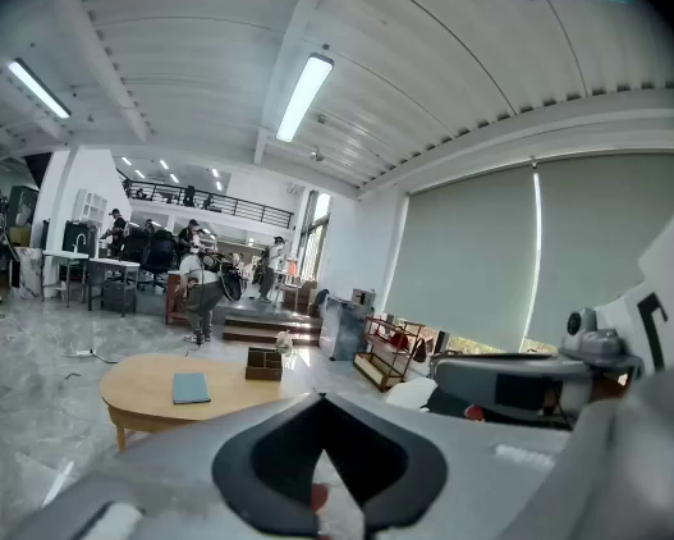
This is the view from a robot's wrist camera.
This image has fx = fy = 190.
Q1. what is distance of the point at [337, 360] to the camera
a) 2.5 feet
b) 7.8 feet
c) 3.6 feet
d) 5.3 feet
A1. b)

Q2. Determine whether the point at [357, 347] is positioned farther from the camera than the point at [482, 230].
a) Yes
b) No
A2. a)

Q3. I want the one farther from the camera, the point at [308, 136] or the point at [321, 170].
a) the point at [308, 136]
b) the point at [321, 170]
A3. b)

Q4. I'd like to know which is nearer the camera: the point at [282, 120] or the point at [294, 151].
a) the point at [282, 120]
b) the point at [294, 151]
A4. a)

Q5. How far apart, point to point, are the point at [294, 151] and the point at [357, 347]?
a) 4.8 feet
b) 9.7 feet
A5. b)

